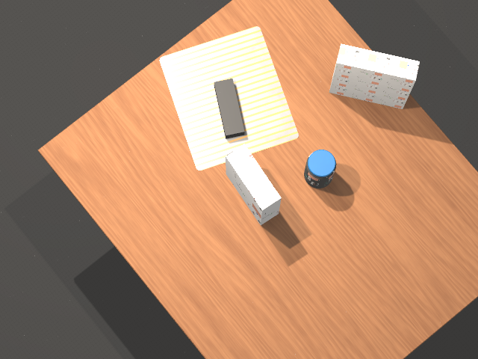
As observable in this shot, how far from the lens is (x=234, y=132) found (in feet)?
12.26

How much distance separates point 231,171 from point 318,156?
0.774ft

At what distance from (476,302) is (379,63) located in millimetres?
1182

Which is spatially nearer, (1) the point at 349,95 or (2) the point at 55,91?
(1) the point at 349,95

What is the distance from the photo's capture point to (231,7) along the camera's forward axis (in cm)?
385.3

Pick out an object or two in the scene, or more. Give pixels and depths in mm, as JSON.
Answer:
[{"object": "jar", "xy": [320, 169], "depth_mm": 3603}, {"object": "box", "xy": [373, 76], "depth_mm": 3565}]

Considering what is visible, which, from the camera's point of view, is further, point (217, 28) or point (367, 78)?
point (217, 28)

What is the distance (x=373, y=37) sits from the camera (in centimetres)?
457.8

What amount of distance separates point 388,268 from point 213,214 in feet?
1.64

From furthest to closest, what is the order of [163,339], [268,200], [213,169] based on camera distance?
[163,339]
[213,169]
[268,200]

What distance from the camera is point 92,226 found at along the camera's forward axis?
4436 millimetres

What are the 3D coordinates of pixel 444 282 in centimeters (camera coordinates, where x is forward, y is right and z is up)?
(368.8, 55.7, -27.9)

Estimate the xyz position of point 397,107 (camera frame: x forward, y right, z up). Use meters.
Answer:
(3.783, 0.442, 0.201)

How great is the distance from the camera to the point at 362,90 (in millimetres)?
3710

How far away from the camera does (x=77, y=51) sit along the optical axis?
14.969 ft

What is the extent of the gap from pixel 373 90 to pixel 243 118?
371 mm

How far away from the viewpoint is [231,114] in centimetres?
374.6

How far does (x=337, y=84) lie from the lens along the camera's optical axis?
370.5 cm
